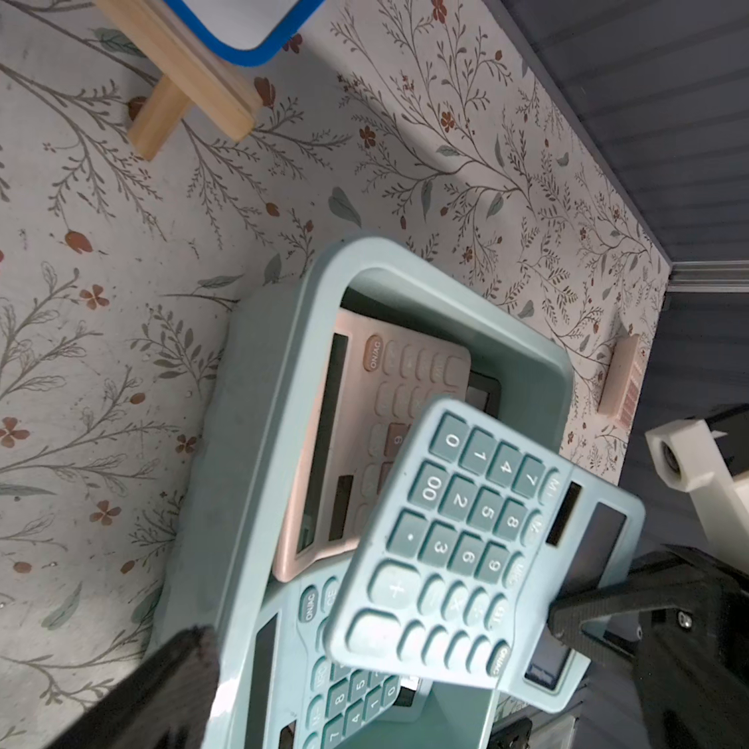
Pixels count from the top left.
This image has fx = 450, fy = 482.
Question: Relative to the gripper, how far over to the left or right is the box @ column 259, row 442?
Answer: 6.2 centimeters to the left.

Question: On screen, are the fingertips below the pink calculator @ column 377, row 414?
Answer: Yes.

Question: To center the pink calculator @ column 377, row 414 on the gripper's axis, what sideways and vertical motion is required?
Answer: 2.2 centimeters to the left and 2.7 centimeters down.

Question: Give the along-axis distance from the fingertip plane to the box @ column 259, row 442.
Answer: Roughly 8.4 centimeters.

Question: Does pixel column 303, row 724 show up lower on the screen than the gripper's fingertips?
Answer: Yes.

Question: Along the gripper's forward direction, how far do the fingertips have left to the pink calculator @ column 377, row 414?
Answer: Roughly 14.7 centimeters.

